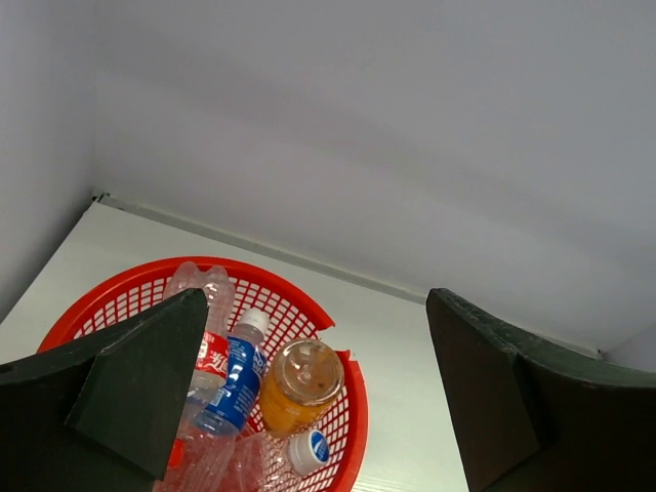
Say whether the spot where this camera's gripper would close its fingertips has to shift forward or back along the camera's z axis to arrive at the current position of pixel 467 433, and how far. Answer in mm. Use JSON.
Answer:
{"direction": "back", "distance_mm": 42}

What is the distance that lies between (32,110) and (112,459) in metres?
0.493

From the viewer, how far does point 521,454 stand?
0.253 feet

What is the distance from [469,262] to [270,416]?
57.2 cm

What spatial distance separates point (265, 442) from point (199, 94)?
0.477m

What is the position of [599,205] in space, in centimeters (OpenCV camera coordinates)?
(46.8, -8.1, 69.2)

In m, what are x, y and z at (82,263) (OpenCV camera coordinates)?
(-0.357, 0.017, 0.571)

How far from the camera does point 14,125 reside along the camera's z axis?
1.369 feet

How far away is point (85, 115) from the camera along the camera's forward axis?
0.568m

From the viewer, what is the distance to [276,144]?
0.630m

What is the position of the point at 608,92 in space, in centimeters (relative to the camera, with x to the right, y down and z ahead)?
(39.5, -22.6, 56.5)

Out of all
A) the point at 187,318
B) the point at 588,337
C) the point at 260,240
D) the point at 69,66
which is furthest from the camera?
the point at 588,337

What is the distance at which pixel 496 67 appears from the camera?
1.790 ft

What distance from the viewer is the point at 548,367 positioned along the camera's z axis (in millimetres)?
74

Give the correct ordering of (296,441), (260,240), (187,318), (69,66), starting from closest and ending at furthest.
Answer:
(187,318) < (296,441) < (69,66) < (260,240)

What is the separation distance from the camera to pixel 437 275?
0.819 meters

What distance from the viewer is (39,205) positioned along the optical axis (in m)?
0.518

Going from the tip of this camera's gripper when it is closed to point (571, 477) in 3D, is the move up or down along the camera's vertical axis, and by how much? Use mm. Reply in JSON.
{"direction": "down", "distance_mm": 21}

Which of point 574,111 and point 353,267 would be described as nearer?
point 574,111

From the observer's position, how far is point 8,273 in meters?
0.489

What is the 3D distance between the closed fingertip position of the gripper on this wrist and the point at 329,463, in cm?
24.5

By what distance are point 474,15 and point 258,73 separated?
0.957 ft

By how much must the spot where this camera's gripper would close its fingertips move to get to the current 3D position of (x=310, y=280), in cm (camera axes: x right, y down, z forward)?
(-3.2, 3.6, 58.5)

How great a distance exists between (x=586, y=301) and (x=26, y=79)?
1025mm

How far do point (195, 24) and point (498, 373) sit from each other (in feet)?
1.883

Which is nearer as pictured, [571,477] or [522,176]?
[571,477]

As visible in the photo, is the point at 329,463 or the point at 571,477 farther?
the point at 329,463
